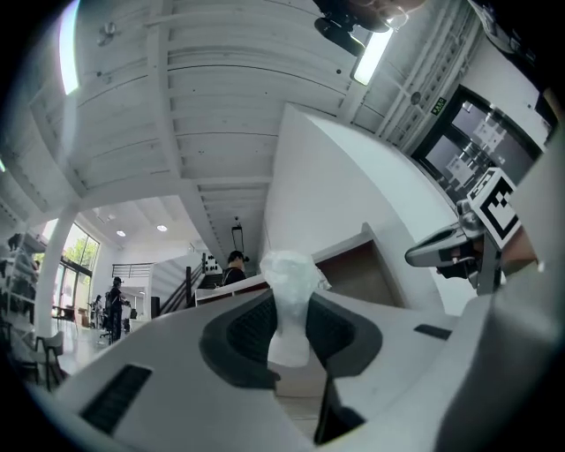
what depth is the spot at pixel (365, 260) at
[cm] Depth: 39.0 cm.
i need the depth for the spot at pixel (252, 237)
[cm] 340.5 cm from the camera.
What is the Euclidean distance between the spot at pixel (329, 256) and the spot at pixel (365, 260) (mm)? Best guess: 124 mm.
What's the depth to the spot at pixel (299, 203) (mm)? Roughly 1121 mm.
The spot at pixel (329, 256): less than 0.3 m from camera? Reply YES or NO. NO.
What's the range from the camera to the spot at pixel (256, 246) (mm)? Estimated at 3883 mm.
